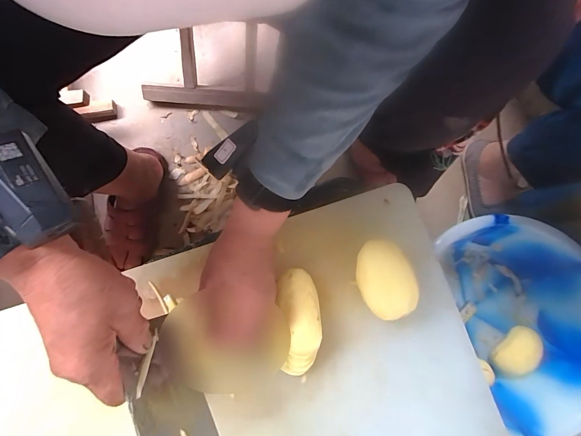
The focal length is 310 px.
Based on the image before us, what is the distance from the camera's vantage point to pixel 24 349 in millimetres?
341

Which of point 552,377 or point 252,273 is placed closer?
point 252,273

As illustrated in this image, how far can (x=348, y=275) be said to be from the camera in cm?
39.9

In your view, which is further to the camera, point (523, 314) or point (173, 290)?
point (523, 314)

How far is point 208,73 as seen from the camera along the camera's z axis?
68.7 centimetres

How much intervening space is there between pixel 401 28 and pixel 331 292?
29.4 cm

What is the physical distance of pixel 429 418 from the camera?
0.38 m

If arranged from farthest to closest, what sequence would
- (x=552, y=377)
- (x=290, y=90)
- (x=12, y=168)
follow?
(x=552, y=377), (x=290, y=90), (x=12, y=168)

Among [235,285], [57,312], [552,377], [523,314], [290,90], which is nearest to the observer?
[57,312]

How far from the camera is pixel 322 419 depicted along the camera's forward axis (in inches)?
14.82

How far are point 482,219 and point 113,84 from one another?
0.78 m

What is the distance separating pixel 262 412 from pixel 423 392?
191mm

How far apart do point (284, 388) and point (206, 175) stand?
0.44 metres

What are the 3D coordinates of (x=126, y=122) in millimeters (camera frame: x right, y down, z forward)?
(-362, -210, 650)

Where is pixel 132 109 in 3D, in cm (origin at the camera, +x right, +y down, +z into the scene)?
(-35.3, -24.0, 65.6)

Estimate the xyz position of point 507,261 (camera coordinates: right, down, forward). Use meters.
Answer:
(0.455, 0.090, 0.682)

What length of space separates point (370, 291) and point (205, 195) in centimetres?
42.2

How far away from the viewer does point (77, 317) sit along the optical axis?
20.5cm

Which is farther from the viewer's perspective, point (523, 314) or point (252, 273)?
point (523, 314)

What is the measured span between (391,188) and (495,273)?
44.8 centimetres

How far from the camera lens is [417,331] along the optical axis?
1.286 ft

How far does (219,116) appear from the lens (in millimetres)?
667

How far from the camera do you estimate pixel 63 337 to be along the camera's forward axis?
0.20m
